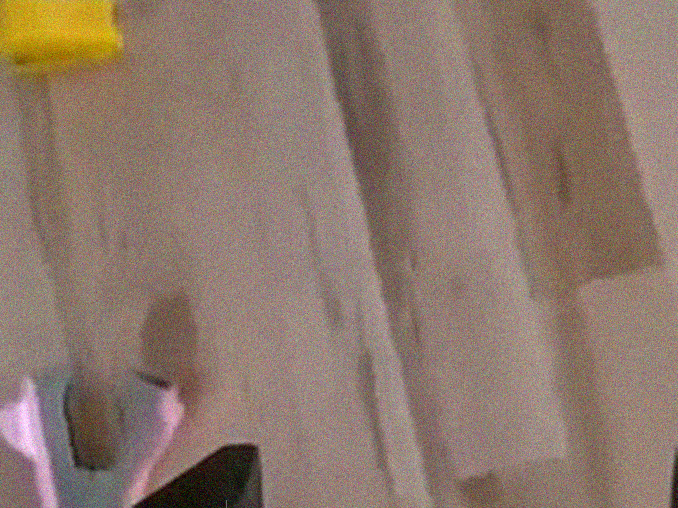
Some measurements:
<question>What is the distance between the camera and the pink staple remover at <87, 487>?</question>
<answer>The distance from the camera to the pink staple remover at <87, 487> is 27.7 centimeters.</answer>
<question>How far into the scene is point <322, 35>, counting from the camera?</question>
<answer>Seen from the camera, point <322, 35> lies at a depth of 32.5 centimeters.</answer>
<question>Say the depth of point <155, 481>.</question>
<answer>In camera coordinates, point <155, 481> has a depth of 29.2 centimeters.</answer>
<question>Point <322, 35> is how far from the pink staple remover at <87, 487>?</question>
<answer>Going straight from the pink staple remover at <87, 487> to point <322, 35> covers 15.7 centimeters.</answer>
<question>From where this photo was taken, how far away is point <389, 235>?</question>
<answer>Point <389, 235> is at a depth of 30.9 centimeters.</answer>
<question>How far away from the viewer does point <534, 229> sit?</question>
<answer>Point <534, 229> appears at a camera distance of 30.9 centimeters.</answer>
